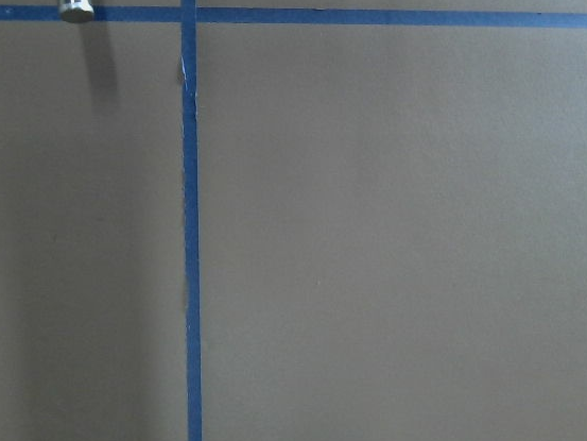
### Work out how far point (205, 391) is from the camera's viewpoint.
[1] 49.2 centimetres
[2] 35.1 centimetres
2

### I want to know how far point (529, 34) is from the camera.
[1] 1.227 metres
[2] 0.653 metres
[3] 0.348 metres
3

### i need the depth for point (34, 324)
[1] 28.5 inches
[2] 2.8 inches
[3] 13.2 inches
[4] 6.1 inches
3

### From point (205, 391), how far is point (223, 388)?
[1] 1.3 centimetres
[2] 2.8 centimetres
1

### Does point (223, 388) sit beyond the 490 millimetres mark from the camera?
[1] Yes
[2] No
2

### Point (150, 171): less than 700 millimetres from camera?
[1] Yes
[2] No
1

